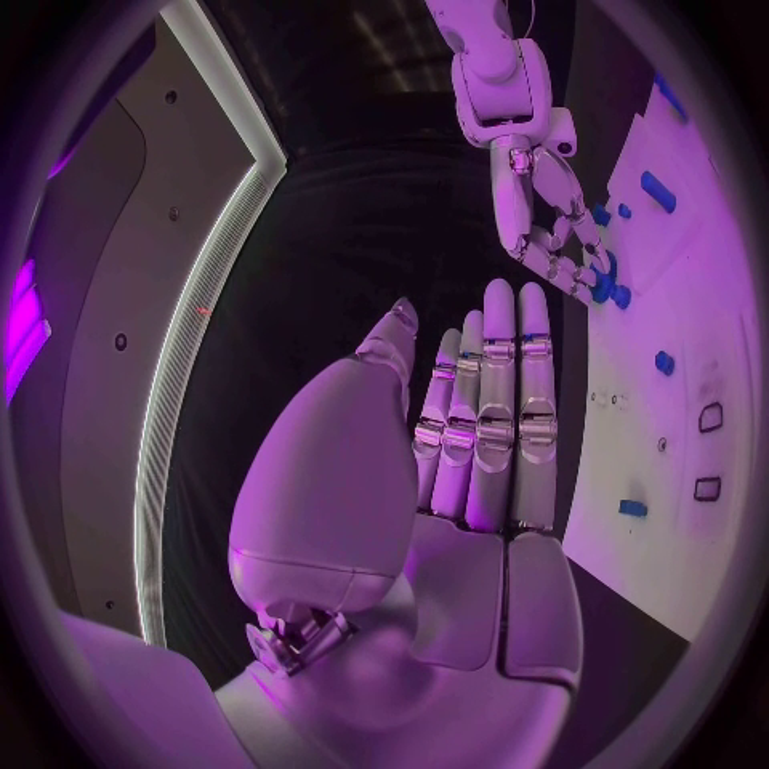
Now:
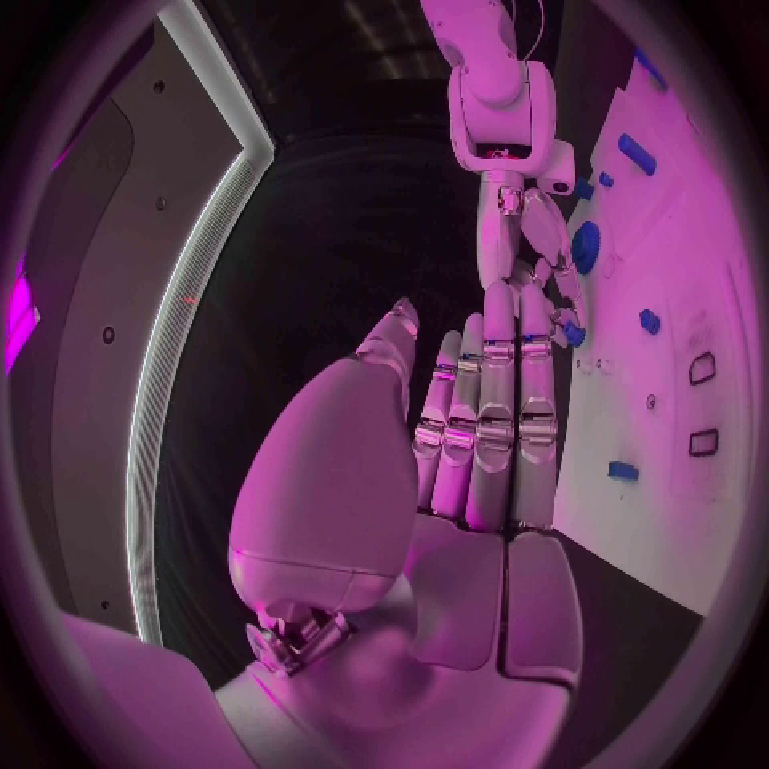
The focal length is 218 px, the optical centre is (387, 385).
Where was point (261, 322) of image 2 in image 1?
[273, 337]
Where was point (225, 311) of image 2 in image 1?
[236, 323]
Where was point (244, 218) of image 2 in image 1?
[256, 230]
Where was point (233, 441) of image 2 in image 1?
[243, 453]
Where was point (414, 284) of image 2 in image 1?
[426, 303]
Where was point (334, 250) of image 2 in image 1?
[346, 267]
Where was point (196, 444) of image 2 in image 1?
[206, 454]
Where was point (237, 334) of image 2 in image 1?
[249, 346]
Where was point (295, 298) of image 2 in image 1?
[307, 314]
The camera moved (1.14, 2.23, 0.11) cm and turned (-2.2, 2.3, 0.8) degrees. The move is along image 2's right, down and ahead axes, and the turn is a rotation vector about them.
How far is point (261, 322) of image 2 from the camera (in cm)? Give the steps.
Match in image 1: (273, 337)
Lens distortion: too large to triangulate
Depth by eye ≈ 80.9 cm
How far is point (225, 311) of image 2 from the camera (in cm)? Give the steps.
Match in image 1: (236, 323)
Lens distortion: too large to triangulate
Depth by eye ≈ 90.4 cm
